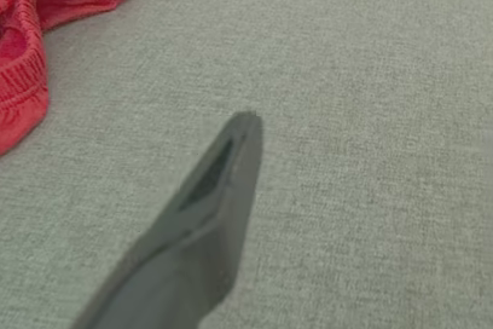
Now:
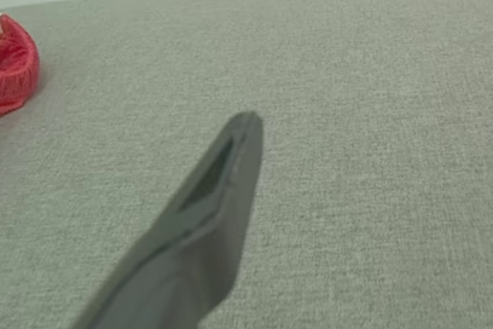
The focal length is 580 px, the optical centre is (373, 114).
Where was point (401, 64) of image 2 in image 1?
out of view
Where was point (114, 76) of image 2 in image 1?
out of view
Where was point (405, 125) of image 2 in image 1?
out of view
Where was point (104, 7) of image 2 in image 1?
out of view
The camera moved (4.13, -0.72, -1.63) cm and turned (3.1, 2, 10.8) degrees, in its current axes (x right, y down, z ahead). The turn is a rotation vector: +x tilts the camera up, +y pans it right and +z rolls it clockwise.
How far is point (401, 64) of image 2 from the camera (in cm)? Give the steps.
In image 1: out of view, so can't triangulate
Estimated depth: about 33.5 cm
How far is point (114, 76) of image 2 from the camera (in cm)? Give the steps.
In image 1: out of view, so can't triangulate
Estimated depth: about 34.5 cm
